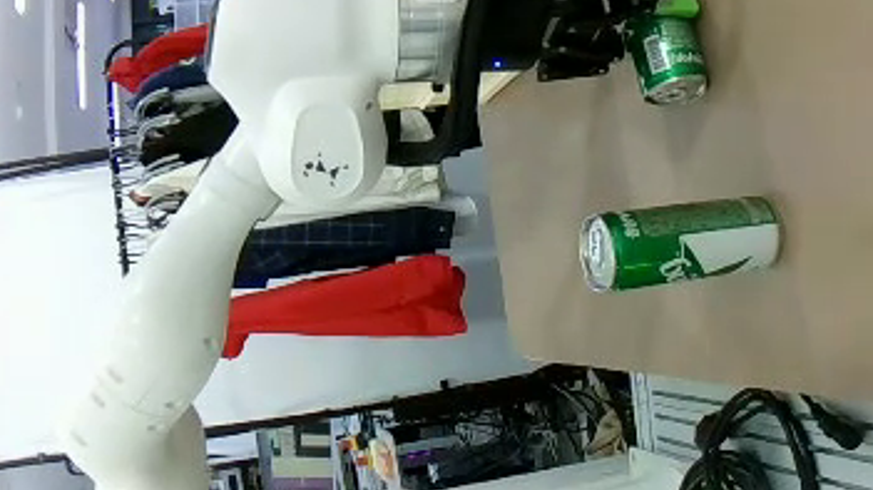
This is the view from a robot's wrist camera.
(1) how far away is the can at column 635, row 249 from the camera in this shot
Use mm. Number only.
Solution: 561
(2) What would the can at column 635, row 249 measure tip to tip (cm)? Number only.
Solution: 14.0
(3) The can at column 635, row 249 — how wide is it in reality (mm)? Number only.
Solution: 49
